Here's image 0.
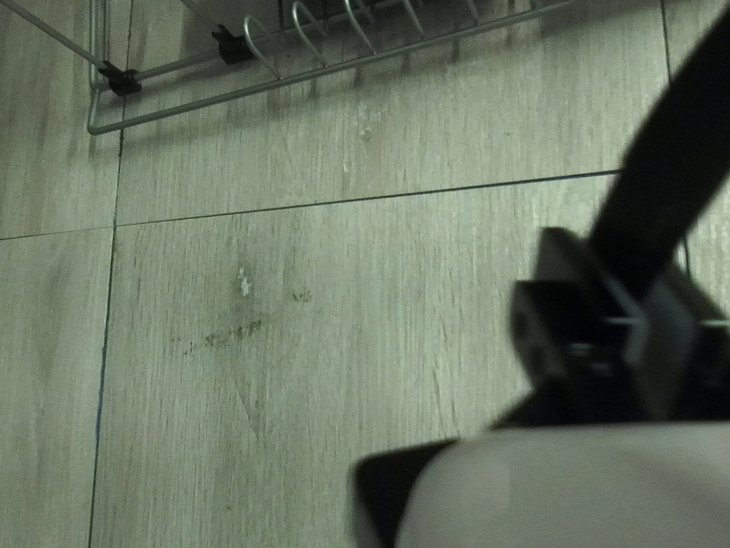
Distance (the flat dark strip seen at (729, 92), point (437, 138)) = 0.252 m.
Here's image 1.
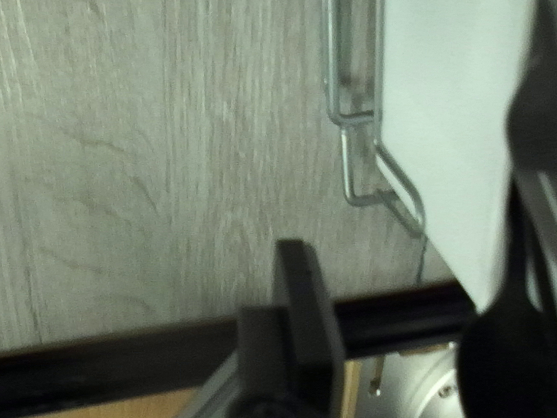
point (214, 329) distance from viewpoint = 0.346 m.
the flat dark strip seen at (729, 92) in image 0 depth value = 0.098 m.
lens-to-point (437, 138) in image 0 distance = 0.346 m.
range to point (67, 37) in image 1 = 0.261 m.
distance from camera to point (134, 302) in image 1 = 0.330 m.
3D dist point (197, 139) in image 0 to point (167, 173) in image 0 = 0.028 m.
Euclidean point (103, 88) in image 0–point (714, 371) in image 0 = 0.411 m.
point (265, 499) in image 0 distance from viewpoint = 0.343 m.
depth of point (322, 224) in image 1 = 0.335 m.
